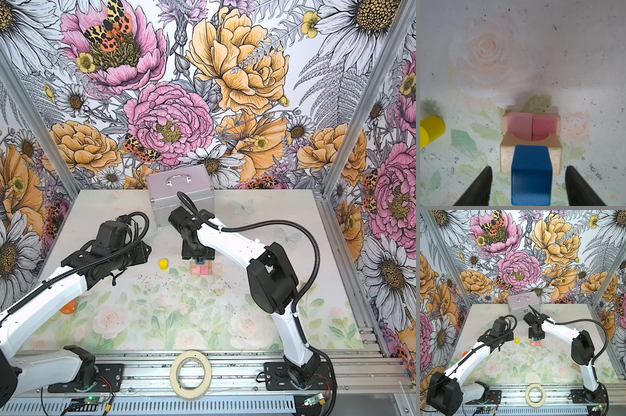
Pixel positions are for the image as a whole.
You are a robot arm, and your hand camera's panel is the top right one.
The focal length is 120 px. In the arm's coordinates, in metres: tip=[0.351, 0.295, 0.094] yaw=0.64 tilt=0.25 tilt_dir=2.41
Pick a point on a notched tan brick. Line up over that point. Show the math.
Notched tan brick: at (507, 158)
Where the gripper would land: (527, 173)
Offset right in the picture ≈ -0.020 m
Offset up in the picture ≈ -0.002 m
Picture right, in the arm's axes = (cos(yaw), sin(yaw)) = (cos(0.64), sin(0.64)) = (0.802, 0.597)
Picture up, in the arm's axes = (-sin(yaw), cos(yaw)) = (-0.597, 0.802)
Move = offset right × picture right + offset up × picture up = -0.020 × (0.802, 0.597) + (-0.002) × (-0.597, 0.802) = (-0.015, -0.014) m
New position = tip + move = (0.351, 0.295) + (-0.015, -0.014) = (0.336, 0.281) m
Distance to move = √((-0.015)² + (-0.014)²) = 0.021 m
Lined up before the move (within 0.02 m)? 0.021 ≥ 0.02, so no
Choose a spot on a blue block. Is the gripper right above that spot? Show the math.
Blue block: at (532, 174)
Where the gripper would land: (527, 173)
Offset right in the picture ≈ 0.003 m
Offset up in the picture ≈ 0.007 m
Picture right, in the arm's axes = (cos(yaw), sin(yaw)) = (cos(0.64), sin(0.64)) = (0.802, 0.597)
Picture up, in the arm's axes = (-sin(yaw), cos(yaw)) = (-0.597, 0.802)
Move = offset right × picture right + offset up × picture up = 0.003 × (0.802, 0.597) + 0.007 × (-0.597, 0.802) = (-0.002, 0.007) m
New position = tip + move = (0.351, 0.295) + (-0.002, 0.007) = (0.349, 0.302) m
Distance to move = √((-0.002)² + 0.007²) = 0.007 m
Lined up (within 0.02 m)? 0.007 < 0.02, so yes
